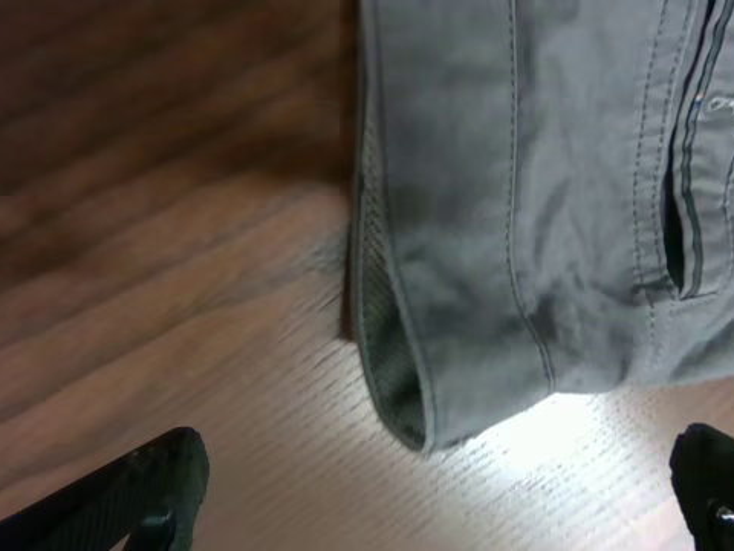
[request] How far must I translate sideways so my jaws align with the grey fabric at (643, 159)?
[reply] Right: 0.065 m
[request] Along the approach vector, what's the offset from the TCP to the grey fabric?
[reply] Approximately 0.089 m
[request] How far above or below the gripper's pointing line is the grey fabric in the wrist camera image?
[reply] Up: 0.036 m
